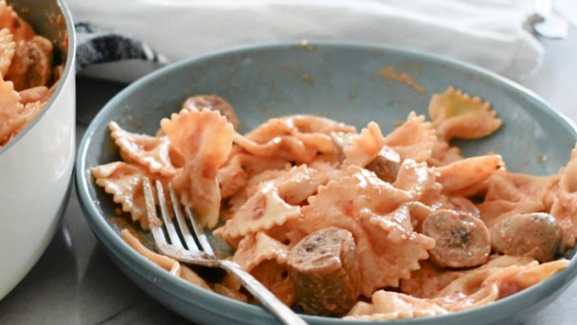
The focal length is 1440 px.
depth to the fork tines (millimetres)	598
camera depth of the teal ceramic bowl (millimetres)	698
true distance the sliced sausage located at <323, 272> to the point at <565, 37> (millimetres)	300
